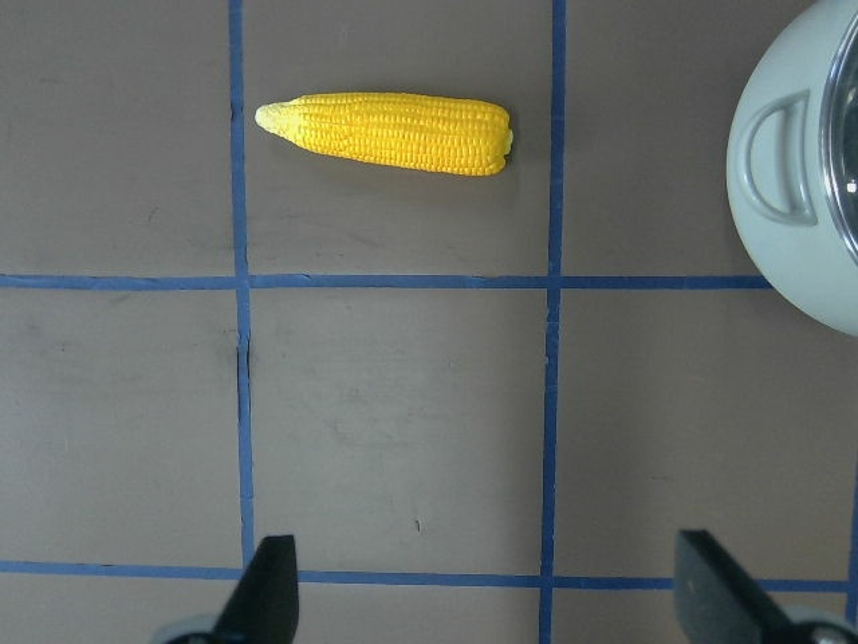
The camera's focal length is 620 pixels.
To move the view from the corn at column 406, row 130 over to the pot handle at column 787, row 150, should the frame pan left or right?
A. right B. left
Answer: A.
After rotating the image 180 degrees, does the corn at column 406, row 130 appear to the left of the pot handle at column 787, row 150?
A. yes B. no
Answer: B.
